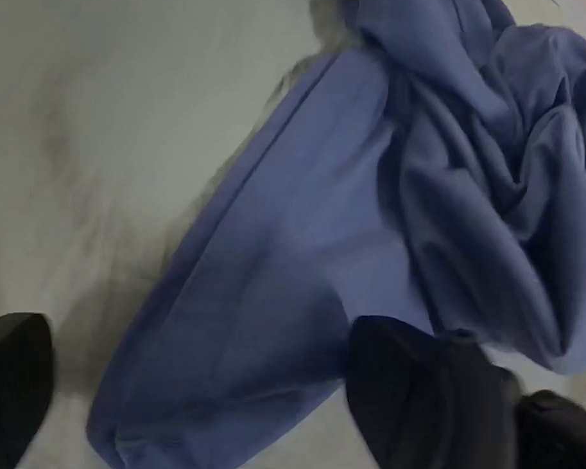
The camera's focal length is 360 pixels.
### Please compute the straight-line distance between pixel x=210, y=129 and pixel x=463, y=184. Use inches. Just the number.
5

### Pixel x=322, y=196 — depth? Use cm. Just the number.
16

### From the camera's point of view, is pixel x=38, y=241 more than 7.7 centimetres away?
yes

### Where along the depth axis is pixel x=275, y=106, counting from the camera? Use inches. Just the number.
6

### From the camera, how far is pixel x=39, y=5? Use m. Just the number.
0.13

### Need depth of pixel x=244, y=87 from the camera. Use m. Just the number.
0.16

